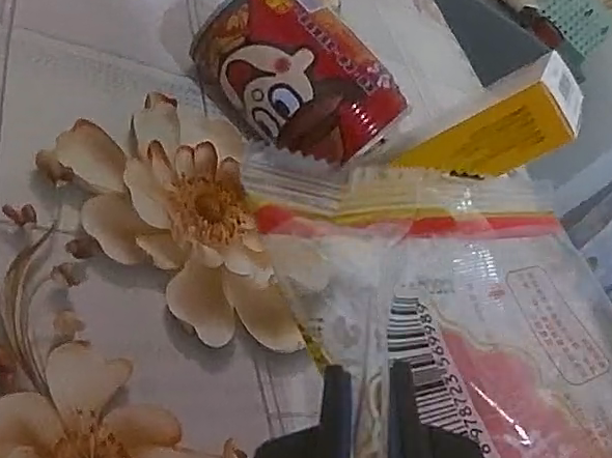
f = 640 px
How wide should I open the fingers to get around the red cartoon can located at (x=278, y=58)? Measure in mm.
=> 92
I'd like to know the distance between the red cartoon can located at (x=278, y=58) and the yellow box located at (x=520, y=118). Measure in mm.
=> 107
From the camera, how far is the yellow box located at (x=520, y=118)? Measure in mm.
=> 258
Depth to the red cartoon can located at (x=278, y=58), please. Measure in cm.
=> 27.0
